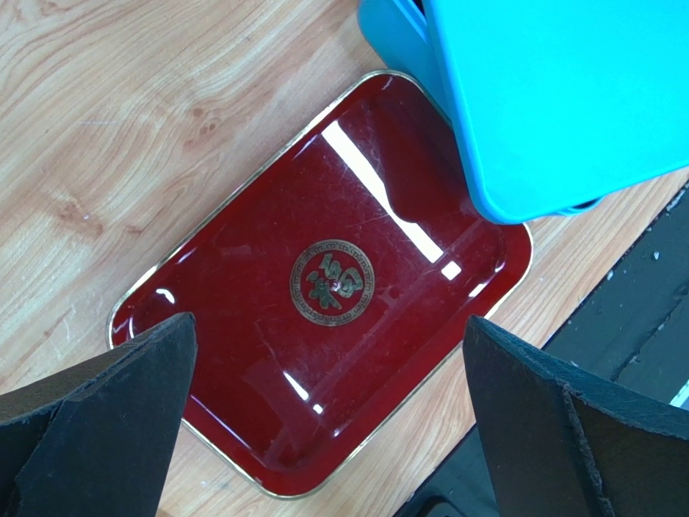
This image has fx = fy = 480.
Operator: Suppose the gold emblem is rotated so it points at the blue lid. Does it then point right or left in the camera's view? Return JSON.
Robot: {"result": "right"}
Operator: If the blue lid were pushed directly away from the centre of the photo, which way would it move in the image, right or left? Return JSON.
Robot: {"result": "right"}
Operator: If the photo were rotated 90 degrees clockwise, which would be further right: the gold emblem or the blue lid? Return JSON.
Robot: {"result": "the blue lid"}
